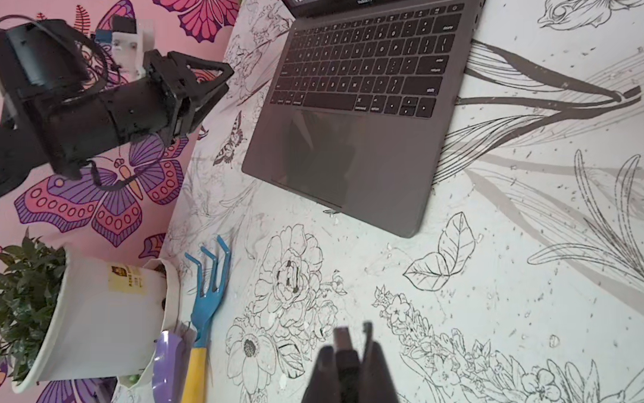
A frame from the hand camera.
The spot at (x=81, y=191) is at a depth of 27.2 inches.
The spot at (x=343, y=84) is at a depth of 16.5 inches.
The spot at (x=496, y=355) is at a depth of 10.0 inches.
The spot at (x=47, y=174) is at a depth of 25.9 inches.
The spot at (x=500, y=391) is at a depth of 9.8 inches.
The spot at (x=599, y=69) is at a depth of 9.3 inches.
